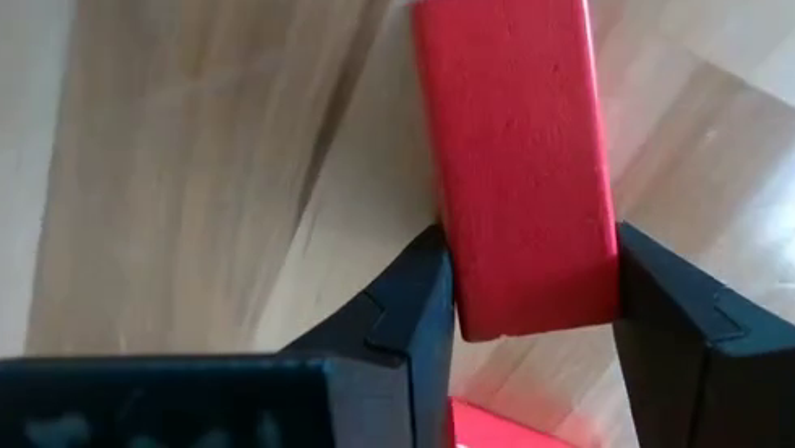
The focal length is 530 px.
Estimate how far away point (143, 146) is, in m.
0.093
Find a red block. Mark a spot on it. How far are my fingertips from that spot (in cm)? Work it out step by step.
Where the fingertips would meet: pixel (528, 247), depth ~ 10.9 cm
Red block: pixel (505, 56), depth ~ 8.4 cm
Ahead = object depth - fingertip depth = 8.4 - 10.9 = -2.5 cm
Right of the fingertips ~ -0.6 cm
Down from the fingertips ~ -3.5 cm
Distance = sqrt(ahead**2 + right**2 + down**2) = sqrt((-2.5)**2 + (-0.6)**2 + (-3.5)**2) = 4.3 cm
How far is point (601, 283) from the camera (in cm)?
9.1
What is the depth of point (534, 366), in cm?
13.5
